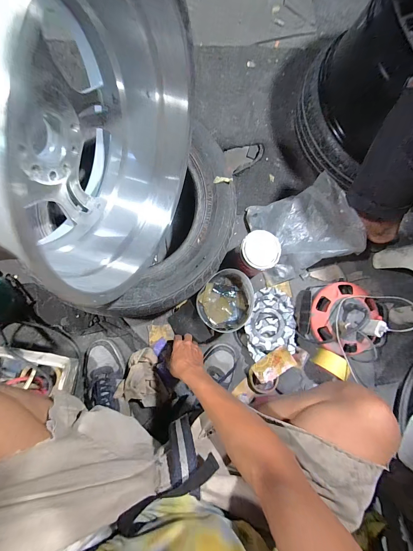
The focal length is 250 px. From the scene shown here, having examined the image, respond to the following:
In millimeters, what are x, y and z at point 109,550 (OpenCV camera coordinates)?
(-113, 320, 289)

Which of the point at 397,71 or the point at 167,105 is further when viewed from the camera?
the point at 397,71

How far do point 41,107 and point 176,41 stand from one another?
238mm

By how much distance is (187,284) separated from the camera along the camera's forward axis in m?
0.568

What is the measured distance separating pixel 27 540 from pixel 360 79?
1.085m

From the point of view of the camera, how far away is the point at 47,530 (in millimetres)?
290

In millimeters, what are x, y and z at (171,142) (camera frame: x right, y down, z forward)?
(-79, -299, 559)

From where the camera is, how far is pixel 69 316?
0.670 meters

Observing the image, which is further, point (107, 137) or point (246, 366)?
point (246, 366)

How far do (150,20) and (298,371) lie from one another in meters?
0.836

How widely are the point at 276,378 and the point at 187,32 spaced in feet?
2.525

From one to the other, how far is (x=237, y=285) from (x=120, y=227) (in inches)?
13.70

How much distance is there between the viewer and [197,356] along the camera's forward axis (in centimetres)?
59.0

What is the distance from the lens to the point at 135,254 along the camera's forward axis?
0.548m

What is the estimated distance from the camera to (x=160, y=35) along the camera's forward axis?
1.280ft

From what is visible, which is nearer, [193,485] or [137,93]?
[193,485]

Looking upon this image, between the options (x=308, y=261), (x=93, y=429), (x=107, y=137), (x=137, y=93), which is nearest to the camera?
(x=93, y=429)

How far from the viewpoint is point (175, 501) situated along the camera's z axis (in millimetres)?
328

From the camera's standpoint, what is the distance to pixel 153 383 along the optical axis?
2.106ft

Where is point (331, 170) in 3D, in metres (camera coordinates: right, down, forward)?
(0.370, -0.311, 0.735)

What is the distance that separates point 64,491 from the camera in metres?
0.306

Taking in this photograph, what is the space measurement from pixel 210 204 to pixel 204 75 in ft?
1.680

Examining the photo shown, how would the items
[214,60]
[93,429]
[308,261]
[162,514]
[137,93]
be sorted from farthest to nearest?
[214,60] → [308,261] → [137,93] → [93,429] → [162,514]
